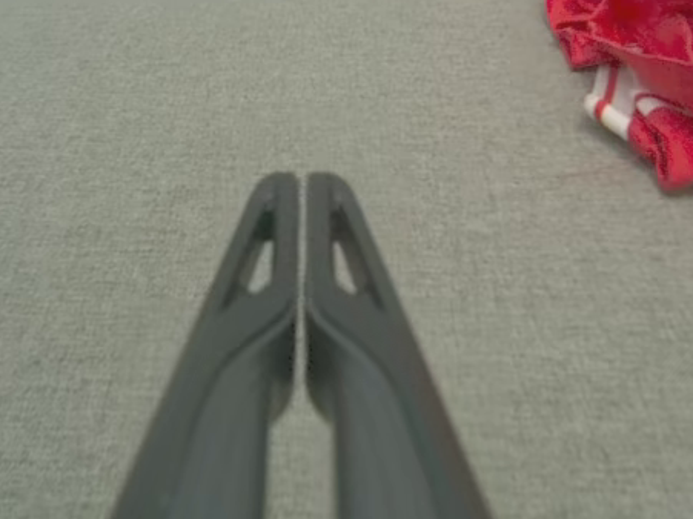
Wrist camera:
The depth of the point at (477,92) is 29.0 cm.
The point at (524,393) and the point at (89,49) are 24.6 cm apart.
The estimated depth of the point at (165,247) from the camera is 23.2 cm.
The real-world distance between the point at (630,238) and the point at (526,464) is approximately 8.3 cm.
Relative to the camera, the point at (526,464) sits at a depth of 18.3 cm.
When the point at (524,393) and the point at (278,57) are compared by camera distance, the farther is the point at (278,57).
